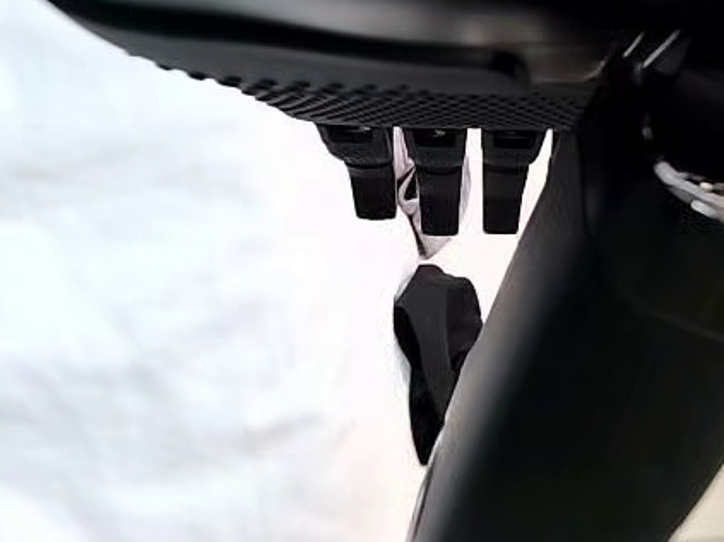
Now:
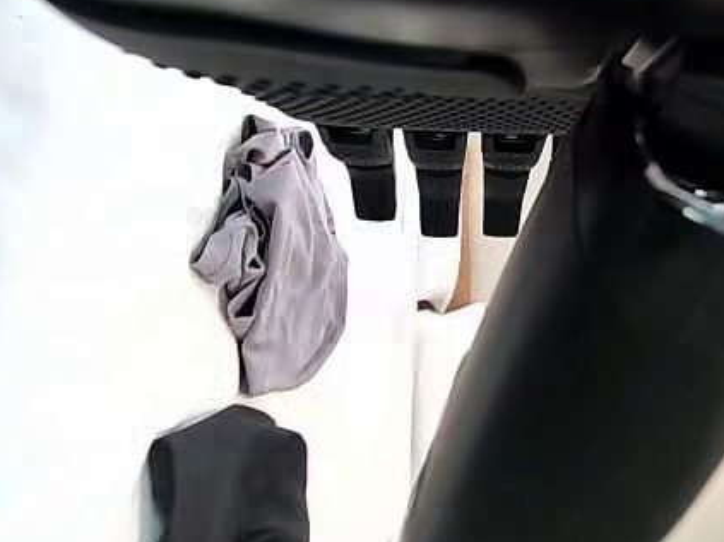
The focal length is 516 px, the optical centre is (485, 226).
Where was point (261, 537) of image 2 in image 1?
hidden
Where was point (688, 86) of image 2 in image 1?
on the gripper
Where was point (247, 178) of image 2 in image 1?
hidden
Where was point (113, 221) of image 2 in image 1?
hidden
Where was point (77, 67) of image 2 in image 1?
hidden
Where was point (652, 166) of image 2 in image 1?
on the gripper
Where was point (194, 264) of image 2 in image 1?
hidden
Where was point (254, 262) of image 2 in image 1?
hidden
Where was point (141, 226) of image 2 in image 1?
hidden
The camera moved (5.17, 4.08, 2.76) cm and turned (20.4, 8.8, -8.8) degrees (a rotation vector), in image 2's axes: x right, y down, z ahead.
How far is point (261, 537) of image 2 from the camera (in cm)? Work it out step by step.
In image 1: hidden, so can't triangulate
Estimated depth ≈ 34.8 cm
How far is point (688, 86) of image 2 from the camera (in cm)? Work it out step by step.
In image 1: it moves with the camera, so can't triangulate
Estimated depth ≈ 6.2 cm
